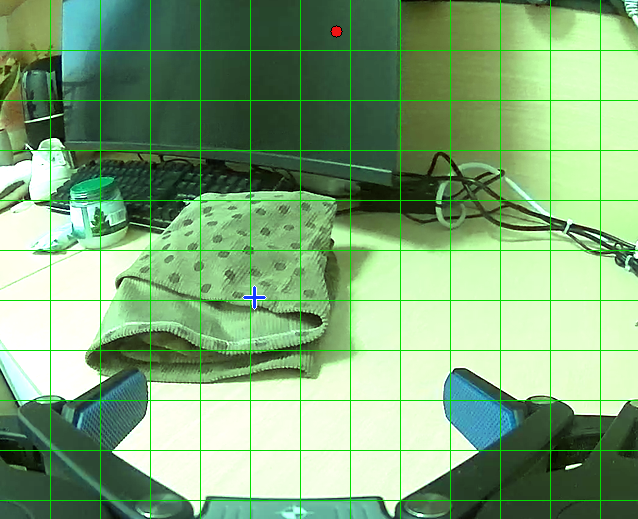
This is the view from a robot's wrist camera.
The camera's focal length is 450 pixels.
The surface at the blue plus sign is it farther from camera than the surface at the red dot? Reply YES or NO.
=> NO.
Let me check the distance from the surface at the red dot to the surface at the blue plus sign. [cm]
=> Around 29.6 cm.
